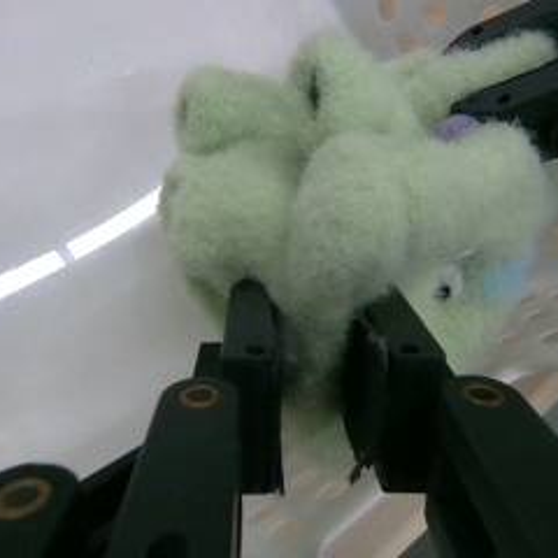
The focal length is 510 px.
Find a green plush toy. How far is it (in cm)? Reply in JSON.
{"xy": [342, 194], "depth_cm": 8.2}
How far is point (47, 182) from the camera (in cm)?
15.5
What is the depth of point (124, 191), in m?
0.163
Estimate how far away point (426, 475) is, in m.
0.077
